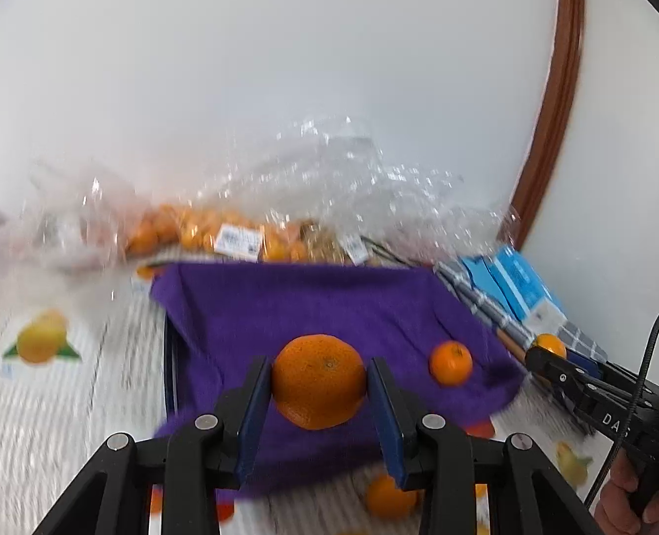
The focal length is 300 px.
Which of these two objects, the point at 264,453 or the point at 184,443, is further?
the point at 264,453

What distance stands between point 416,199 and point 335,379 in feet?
1.49

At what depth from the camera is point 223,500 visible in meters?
0.13

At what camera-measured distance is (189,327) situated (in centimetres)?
21.8

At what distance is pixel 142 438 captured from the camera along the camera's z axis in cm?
15.1

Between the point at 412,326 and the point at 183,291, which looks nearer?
the point at 183,291

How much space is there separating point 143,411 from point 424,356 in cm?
26.6

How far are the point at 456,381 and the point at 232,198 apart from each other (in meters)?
0.35

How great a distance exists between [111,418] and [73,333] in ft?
0.33

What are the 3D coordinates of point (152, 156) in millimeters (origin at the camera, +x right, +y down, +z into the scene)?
(-250, -162, 358)

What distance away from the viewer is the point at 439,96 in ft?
1.51

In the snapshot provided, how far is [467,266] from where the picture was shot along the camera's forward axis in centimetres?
42.7

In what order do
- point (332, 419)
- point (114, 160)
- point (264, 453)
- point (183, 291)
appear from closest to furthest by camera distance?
point (332, 419) < point (264, 453) < point (183, 291) < point (114, 160)

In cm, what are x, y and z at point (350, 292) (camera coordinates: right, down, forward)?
(2.5, 3.0, 36.0)

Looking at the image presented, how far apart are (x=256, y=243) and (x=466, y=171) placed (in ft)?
1.51

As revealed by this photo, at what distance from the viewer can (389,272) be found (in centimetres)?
38.0

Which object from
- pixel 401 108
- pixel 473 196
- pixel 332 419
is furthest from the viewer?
pixel 473 196

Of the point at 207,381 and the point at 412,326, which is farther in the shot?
the point at 412,326

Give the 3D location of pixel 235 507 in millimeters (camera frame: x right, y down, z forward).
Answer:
(-56, 145, 135)

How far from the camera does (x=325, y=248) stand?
404 millimetres

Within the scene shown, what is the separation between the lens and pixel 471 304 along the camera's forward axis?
1.207ft

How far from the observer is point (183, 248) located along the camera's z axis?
355mm

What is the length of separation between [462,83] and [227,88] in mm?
417
